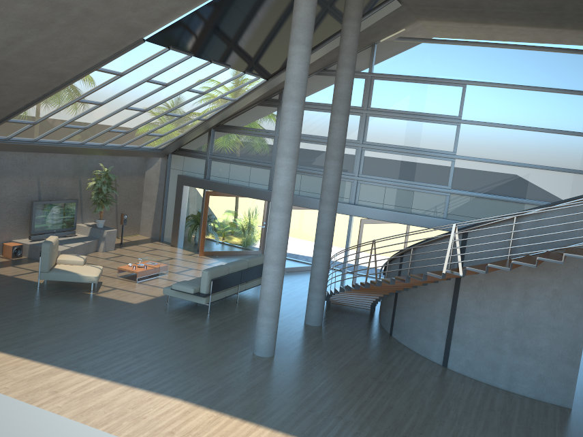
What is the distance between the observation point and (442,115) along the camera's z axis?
598 inches

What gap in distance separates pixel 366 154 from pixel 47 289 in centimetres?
843

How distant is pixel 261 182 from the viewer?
17.5m

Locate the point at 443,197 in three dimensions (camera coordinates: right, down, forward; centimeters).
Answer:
(389, -55, 1536)

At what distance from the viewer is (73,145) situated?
15376mm

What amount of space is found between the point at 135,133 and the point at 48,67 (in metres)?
5.46

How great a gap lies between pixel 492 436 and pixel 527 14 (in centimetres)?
920

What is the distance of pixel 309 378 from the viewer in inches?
384

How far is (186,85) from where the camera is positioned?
14.0 metres

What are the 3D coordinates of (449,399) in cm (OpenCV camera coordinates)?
(251, 288, 958)

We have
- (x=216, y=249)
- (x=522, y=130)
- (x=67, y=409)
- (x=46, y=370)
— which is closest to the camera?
(x=67, y=409)

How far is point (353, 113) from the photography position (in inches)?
632

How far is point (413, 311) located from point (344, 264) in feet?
15.6

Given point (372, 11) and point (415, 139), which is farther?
point (415, 139)

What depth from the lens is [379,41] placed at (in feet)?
51.3

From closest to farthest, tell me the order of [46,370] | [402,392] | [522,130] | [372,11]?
1. [46,370]
2. [402,392]
3. [372,11]
4. [522,130]

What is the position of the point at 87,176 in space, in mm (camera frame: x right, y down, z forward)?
(-5956, -1225, 17786)

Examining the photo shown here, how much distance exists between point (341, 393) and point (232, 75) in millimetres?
8253

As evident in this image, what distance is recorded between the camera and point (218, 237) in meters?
18.5

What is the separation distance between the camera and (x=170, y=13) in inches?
410

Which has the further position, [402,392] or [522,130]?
[522,130]

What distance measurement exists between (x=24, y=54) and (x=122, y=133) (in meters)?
5.87

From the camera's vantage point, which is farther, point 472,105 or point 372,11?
point 472,105
